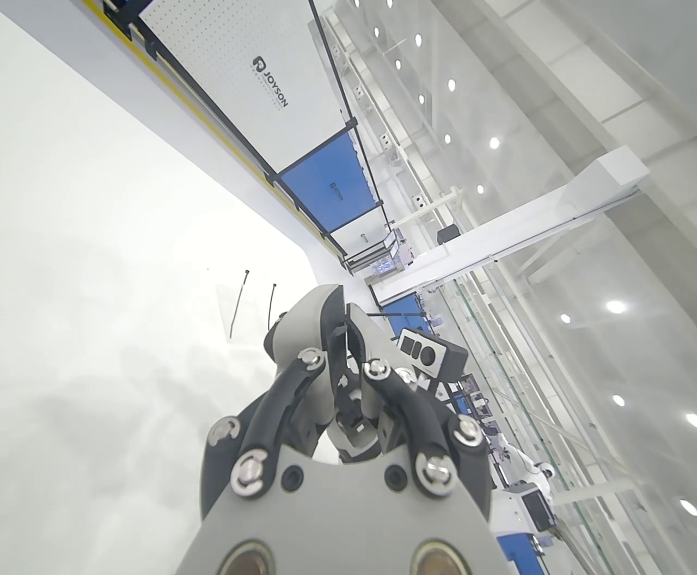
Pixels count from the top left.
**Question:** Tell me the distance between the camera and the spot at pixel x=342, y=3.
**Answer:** approx. 4.11 m

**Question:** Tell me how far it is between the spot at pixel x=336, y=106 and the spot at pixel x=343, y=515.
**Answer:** approx. 2.35 m

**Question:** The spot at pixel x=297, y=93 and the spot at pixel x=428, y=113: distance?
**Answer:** approx. 3.32 m

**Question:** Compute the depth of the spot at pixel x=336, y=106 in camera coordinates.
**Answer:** approx. 1.89 m

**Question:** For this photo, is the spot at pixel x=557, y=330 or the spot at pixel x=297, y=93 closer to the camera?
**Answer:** the spot at pixel x=297, y=93

